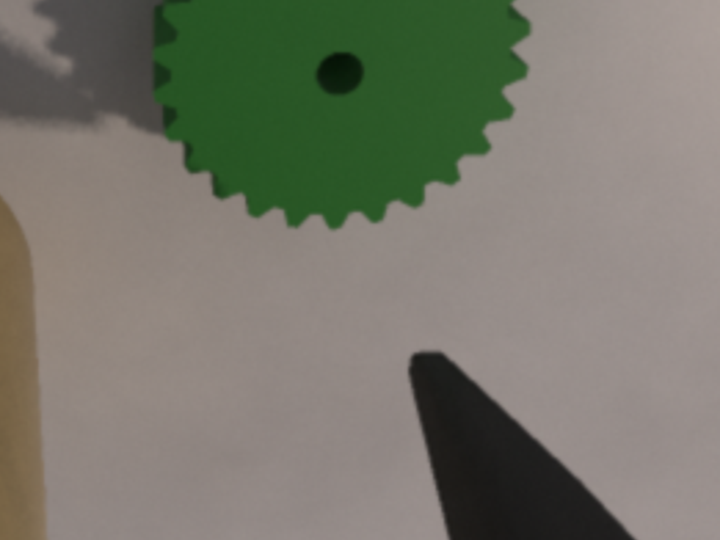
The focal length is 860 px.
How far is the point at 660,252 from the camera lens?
164mm

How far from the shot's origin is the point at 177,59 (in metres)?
0.107

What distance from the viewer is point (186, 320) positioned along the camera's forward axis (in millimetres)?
154

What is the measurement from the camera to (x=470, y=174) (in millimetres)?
147

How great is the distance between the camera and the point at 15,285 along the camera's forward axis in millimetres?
119

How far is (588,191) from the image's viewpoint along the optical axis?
15.4 cm

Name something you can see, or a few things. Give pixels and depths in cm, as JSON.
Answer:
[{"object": "gear", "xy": [318, 4], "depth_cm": 10.7}]

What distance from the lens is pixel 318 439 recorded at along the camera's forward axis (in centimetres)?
17.8
